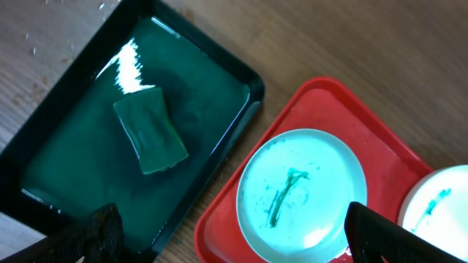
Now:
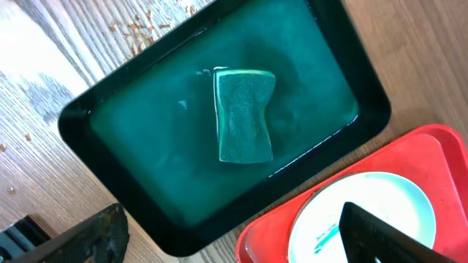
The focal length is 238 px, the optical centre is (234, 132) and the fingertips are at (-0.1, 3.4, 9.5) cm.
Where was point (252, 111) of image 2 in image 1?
[152, 123]
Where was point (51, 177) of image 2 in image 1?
out of view
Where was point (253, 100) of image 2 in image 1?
[150, 113]
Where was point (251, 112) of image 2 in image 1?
[151, 124]
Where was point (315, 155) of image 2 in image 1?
[228, 139]
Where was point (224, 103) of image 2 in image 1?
[128, 125]
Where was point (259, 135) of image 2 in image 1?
[168, 140]
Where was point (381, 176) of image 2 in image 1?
[294, 134]
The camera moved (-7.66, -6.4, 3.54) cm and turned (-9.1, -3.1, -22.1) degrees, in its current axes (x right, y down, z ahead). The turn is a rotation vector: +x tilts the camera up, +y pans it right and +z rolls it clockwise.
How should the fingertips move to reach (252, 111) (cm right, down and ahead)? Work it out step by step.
In image 1: (152, 123)
Lens distortion: small
With the camera's turn undone = (152, 123) rotated by (9.1, 3.1, 22.1) degrees = (180, 58)
Disparity in x = 180 - 252 = -72 px
Pixels from centre = 180 - 234 = -54 px
Depth = (focal length * move right - pixels from centre * move ahead) / disparity = (238 * (-7.66) - (-54) * 3.54) / (-72) = (-1823.08 - (-191.16)) / (-72) = -1631.92 / (-72) = 22.7 cm
Right of the camera = (x - centre x) * depth / focal length = (252 - 234) * 22.7 / 238 = 1.7 cm
Down from the camera = (y - centre y) * depth / focal length = (111 - 132) * 22.7 / 238 = -2.0 cm
From the fingertips = (right, down, depth) - fingertips = (1.7, -2.0, 22.7) - (-0.1, 3.4, 9.5) = (1.8, -5.4, 13.2) cm
Between the fingers? no
